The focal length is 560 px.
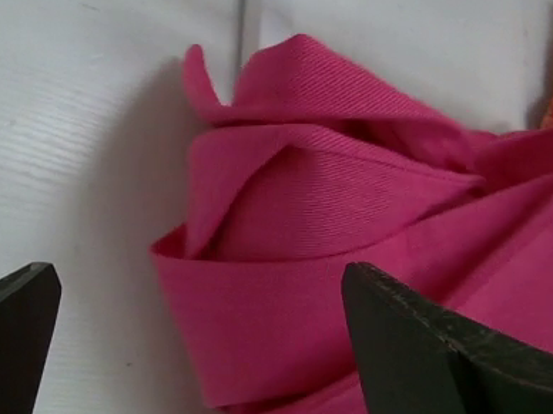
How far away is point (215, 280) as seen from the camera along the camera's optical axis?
269 millimetres

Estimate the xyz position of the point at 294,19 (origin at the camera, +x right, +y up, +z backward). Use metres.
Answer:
(0.013, 0.140, -0.419)

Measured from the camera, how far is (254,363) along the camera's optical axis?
0.274m

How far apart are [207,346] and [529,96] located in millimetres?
457

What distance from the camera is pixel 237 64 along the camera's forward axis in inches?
15.09

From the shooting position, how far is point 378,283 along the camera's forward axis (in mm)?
125

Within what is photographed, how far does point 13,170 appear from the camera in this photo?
0.289m

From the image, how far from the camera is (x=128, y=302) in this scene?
31.6cm

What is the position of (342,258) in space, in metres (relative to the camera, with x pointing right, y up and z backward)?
(0.030, -0.024, -0.261)

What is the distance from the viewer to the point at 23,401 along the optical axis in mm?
118

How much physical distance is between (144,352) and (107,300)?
0.038 metres

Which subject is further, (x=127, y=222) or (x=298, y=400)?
(x=127, y=222)

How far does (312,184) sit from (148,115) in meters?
0.135

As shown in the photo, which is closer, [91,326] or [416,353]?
[416,353]

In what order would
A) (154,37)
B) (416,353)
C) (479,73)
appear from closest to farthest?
(416,353)
(154,37)
(479,73)

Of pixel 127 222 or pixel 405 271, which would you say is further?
pixel 127 222

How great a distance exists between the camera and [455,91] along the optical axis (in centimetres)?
51.9

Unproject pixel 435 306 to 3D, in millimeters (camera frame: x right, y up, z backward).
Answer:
(30, -19, -110)

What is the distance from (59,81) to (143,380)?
179 mm

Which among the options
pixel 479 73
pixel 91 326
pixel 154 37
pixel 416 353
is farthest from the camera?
pixel 479 73

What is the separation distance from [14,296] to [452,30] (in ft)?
1.645

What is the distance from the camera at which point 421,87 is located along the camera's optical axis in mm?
493
